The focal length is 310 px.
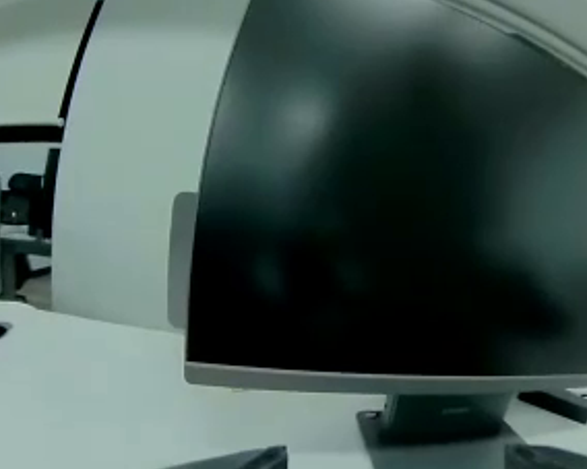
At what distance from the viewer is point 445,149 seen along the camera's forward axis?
217 mm

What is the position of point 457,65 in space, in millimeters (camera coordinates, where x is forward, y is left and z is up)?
(218, -119, 142)

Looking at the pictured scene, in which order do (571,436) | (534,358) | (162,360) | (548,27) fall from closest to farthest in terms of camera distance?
(534,358) < (571,436) < (162,360) < (548,27)

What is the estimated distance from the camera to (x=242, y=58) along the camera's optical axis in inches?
8.56

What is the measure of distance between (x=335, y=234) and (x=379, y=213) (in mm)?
34

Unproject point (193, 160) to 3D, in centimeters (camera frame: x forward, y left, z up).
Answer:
(84.4, 25.9, 19.1)

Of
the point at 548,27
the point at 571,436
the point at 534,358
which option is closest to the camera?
the point at 534,358

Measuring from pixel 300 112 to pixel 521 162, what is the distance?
182 millimetres

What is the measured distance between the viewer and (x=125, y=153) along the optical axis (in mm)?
856

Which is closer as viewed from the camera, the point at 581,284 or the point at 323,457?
the point at 581,284

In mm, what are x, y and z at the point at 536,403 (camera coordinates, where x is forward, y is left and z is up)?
(361, -390, -280)

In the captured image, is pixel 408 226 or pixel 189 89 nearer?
pixel 408 226

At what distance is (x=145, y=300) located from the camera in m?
0.859

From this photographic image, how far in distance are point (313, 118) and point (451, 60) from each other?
12.2 cm

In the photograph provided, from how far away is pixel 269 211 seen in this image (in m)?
0.217

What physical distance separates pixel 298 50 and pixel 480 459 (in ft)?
1.394

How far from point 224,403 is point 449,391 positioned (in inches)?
11.30

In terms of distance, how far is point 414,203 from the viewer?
21.7 centimetres

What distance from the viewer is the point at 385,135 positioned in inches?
8.55

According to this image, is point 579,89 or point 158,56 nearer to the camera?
point 579,89

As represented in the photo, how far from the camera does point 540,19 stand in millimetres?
732

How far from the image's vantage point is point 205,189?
217mm

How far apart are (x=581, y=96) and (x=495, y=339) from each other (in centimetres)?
26.3
